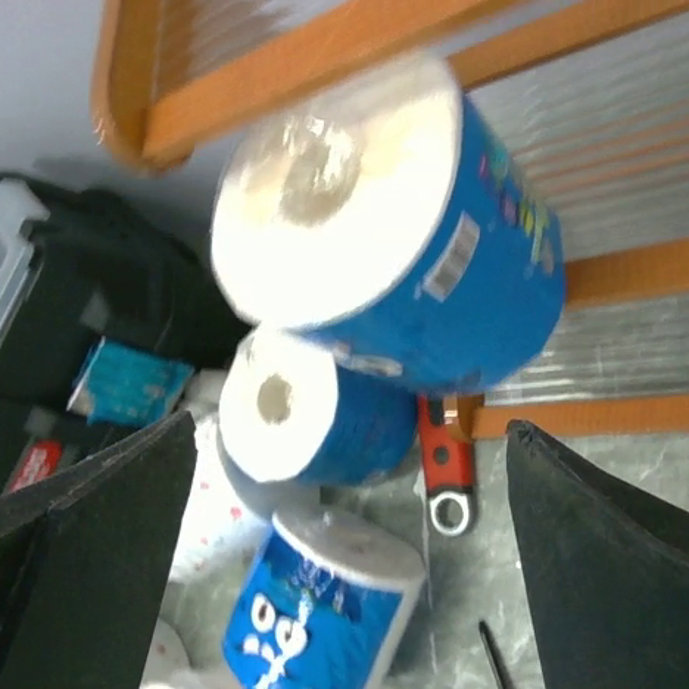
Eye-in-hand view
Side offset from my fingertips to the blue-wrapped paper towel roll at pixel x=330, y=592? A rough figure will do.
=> Close to 2 centimetres left.
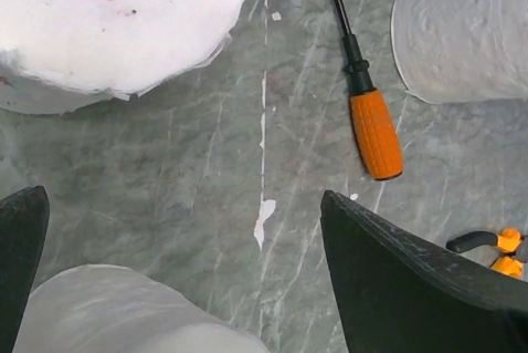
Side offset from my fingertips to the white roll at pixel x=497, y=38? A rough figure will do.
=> Close to 19 centimetres right.
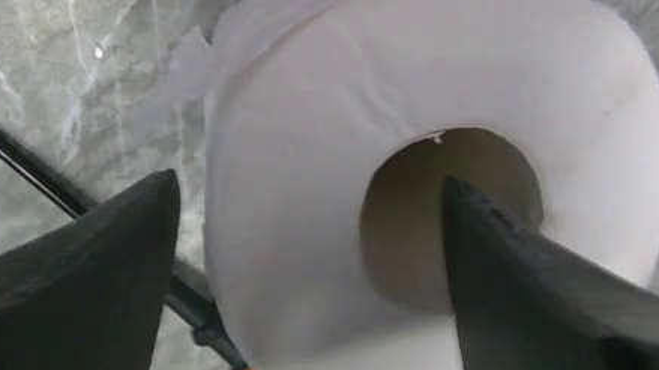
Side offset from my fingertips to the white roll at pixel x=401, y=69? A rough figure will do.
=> Close to 2 centimetres right.
